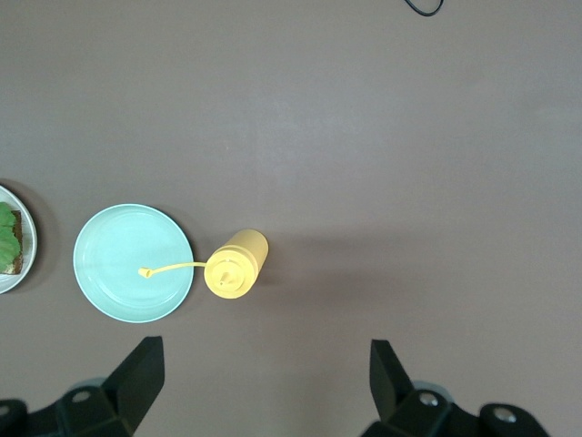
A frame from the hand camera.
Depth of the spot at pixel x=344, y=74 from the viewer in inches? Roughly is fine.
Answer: 22
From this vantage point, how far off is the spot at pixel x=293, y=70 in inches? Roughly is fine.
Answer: 22
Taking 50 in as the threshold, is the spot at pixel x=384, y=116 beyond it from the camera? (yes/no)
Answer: No.
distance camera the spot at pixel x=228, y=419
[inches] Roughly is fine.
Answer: 25
